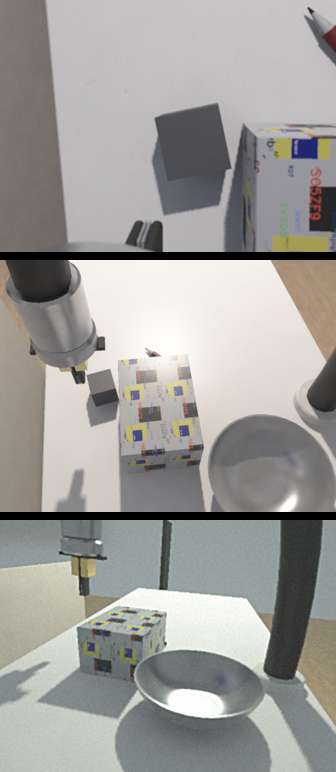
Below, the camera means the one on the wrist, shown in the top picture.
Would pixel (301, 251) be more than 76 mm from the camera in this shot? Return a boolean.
true
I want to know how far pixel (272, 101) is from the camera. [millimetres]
265 mm
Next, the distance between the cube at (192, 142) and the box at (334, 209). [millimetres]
93 mm
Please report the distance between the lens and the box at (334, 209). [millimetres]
182 mm
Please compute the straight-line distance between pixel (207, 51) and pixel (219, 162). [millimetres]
89 mm
